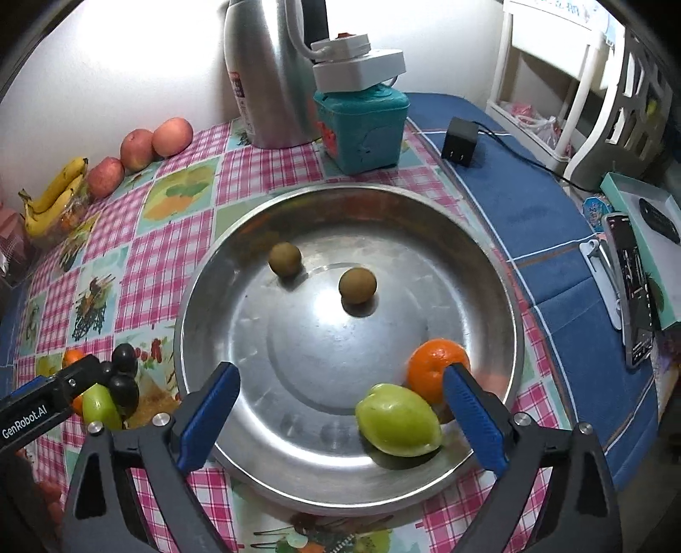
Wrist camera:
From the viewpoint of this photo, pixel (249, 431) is 143 mm away.
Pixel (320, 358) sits 171 mm from the camera.
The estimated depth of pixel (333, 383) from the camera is 163 mm.
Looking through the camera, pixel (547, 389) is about 142 mm away.
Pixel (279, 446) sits 141 mm from the camera.
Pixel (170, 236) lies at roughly 234 mm from the camera.
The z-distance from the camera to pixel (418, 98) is 360 mm.
